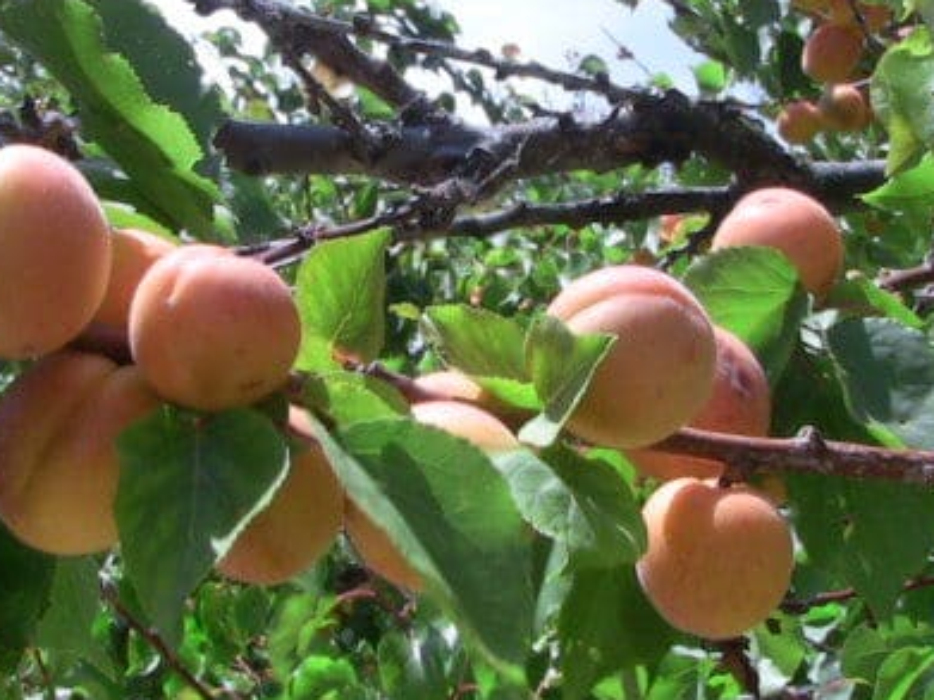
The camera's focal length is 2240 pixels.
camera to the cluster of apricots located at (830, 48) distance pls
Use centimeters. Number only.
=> 174.2
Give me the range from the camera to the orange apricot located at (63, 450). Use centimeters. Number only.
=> 50.3
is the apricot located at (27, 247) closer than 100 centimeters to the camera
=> Yes.
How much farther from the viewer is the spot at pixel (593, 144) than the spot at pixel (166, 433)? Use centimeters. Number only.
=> 62.2
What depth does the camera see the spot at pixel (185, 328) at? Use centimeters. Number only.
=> 48.5
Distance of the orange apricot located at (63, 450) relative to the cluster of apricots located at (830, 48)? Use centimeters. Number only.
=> 132.0
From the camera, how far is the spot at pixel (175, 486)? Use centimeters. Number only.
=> 47.9
